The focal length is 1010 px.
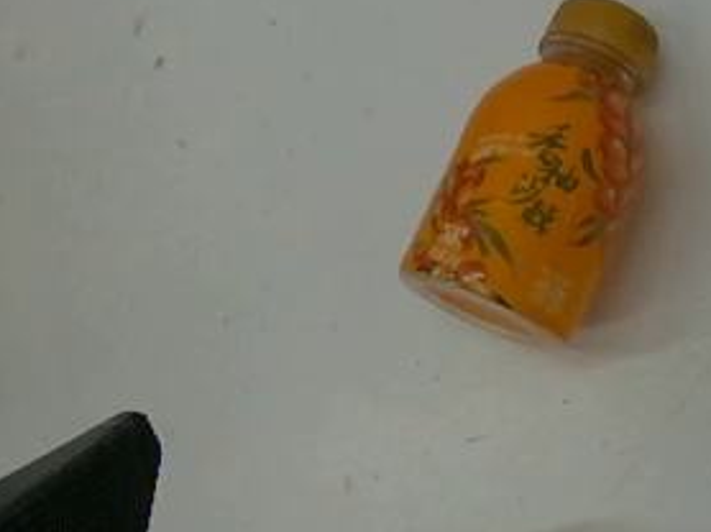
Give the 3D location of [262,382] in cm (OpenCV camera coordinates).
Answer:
(-4.0, 5.1, 45.0)

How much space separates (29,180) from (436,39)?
251 millimetres

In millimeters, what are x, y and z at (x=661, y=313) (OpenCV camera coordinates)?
(110, 17, 352)

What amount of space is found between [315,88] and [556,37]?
139 millimetres

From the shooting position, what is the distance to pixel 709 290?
13.51 inches

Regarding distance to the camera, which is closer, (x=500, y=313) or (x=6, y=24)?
(x=500, y=313)

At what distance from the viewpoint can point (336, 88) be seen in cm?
44.9

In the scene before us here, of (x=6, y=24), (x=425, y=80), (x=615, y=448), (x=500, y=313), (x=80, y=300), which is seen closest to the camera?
(x=500, y=313)

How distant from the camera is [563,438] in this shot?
1.202 ft

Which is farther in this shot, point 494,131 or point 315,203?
point 315,203

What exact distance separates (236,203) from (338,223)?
0.194 ft

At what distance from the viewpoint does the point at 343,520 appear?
0.416 metres

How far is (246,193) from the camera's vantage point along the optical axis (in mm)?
470

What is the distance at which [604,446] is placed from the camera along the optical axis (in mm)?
357

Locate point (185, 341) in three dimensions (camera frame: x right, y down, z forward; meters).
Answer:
(-0.078, 0.035, 0.478)

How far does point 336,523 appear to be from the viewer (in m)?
0.418

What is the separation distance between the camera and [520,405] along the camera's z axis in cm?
37.9

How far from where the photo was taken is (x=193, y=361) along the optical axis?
474mm

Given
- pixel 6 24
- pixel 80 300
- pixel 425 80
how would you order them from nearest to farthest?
pixel 425 80
pixel 80 300
pixel 6 24

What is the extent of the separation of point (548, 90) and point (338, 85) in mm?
142

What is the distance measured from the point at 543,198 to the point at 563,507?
0.121 meters

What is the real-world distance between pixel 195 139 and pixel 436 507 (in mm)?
213

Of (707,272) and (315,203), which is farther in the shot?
(315,203)
